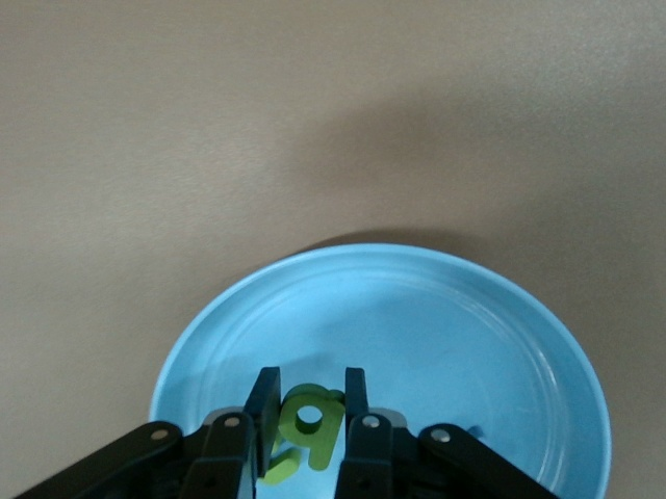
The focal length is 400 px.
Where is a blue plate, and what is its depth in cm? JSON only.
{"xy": [452, 343], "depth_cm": 18.4}
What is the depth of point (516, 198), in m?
0.173
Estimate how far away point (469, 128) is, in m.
0.168
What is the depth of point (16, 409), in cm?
21.2
